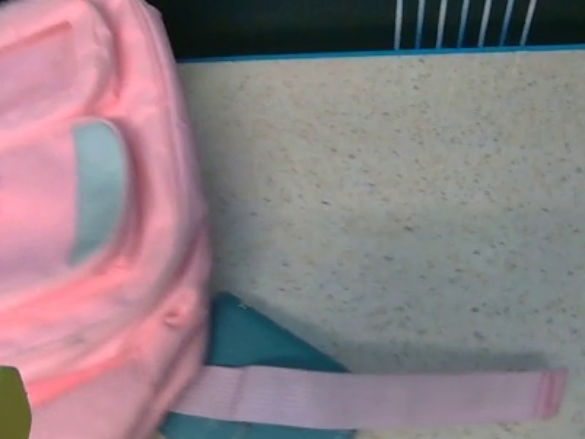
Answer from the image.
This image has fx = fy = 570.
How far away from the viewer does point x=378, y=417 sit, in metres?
0.291 metres
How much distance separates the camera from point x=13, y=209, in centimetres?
32.1 centimetres
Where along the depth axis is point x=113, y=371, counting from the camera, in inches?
10.6 inches
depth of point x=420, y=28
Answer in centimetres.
48.3 centimetres
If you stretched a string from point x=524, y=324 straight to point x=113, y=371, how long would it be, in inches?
8.6 inches
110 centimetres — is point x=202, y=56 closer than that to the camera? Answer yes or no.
Yes
